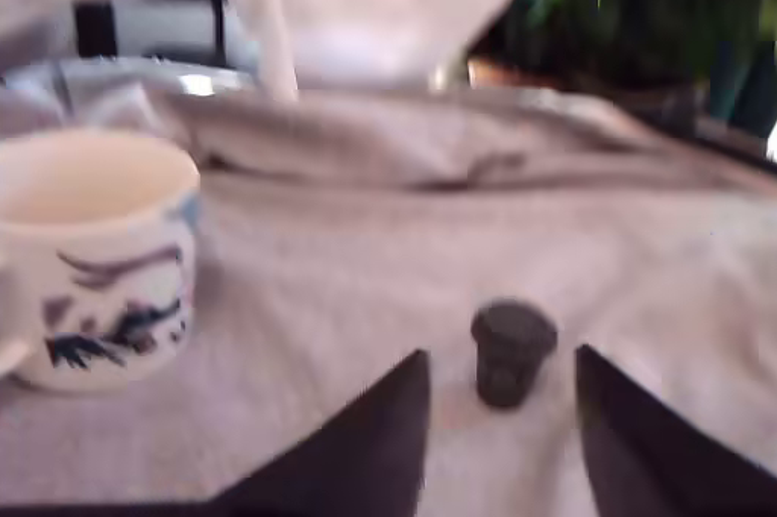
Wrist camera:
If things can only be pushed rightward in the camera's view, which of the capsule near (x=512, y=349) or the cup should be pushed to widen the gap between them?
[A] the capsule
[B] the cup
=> A
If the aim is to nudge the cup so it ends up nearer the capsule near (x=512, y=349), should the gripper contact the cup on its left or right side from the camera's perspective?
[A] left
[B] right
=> A
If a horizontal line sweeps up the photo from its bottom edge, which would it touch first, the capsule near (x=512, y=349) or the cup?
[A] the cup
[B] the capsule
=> B
